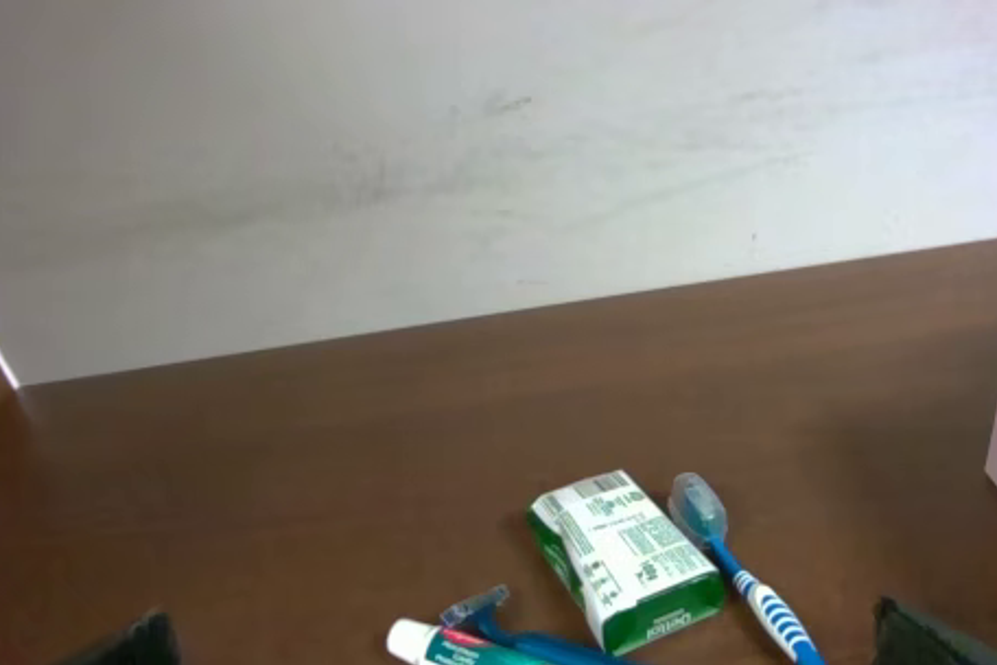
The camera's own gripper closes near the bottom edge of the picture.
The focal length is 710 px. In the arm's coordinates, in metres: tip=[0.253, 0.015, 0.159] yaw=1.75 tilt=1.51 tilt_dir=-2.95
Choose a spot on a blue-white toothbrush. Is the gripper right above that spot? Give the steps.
Blue-white toothbrush: at (694, 504)
Where the gripper would land: below the image
Gap right in the image ≈ 0.053 m
Gap up in the image ≈ 0.207 m
Image right, in the arm's axes = (cos(yaw), sin(yaw)) = (cos(1.75), sin(1.75)) = (-0.178, 0.984)
Image up, in the arm's axes = (-sin(yaw), cos(yaw)) = (-0.984, -0.178)
Move = gap right × image right + gap up × image up = 0.053 × (-0.178, 0.984) + 0.207 × (-0.984, -0.178) = (-0.213, 0.015) m
Goal = tip + move = (0.253, 0.015) + (-0.213, 0.015) = (0.040, 0.030) m
Length of the move = √((-0.213)² + 0.015²) = 0.214 m
Lined up (within 0.02 m)? 0.214 ≥ 0.02, so no
